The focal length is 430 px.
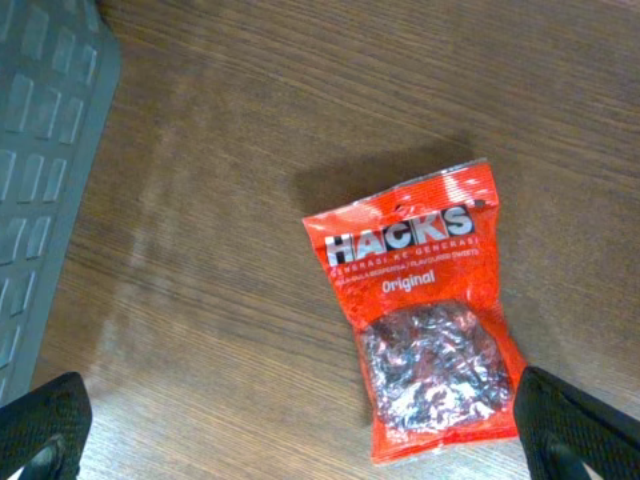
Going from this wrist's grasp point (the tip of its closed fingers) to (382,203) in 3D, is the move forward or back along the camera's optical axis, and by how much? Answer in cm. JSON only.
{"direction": "forward", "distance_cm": 16.6}

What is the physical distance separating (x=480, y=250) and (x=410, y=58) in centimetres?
13.0

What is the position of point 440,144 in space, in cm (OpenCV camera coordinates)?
(7.7, -6.1, 28.0)

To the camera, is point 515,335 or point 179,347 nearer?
point 515,335

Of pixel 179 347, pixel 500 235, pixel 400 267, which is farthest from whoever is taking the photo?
pixel 179 347

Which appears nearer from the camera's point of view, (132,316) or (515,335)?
(515,335)

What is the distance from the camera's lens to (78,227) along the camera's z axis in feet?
1.007

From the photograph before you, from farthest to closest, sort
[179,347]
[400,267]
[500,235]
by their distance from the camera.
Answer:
[179,347] > [500,235] > [400,267]

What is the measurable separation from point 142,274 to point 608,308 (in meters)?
0.309

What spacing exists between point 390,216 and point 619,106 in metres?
0.156

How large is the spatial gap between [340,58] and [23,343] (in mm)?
286

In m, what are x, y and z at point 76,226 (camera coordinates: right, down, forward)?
(-0.177, -0.010, 0.307)

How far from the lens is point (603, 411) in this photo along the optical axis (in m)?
0.074

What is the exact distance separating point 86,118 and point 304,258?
16.6 centimetres

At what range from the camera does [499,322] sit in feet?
0.857

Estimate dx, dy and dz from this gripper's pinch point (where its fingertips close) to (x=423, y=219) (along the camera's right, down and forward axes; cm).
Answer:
(6.6, -4.6, 16.8)

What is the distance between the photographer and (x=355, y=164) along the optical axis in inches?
11.25

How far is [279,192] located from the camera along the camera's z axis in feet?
0.957

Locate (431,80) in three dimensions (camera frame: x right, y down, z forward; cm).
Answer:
(7.1, -10.2, 27.9)

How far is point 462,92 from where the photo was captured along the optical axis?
0.277 m

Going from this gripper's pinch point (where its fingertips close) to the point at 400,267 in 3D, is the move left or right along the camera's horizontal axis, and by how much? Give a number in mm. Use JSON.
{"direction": "right", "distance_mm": 51}

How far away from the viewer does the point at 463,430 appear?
0.849ft

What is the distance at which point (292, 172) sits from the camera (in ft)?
0.952

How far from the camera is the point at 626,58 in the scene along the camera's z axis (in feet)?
0.875

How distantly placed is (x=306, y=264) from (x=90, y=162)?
0.169 meters

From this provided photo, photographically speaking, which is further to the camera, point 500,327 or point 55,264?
point 55,264

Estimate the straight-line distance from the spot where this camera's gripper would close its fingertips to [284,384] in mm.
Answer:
214
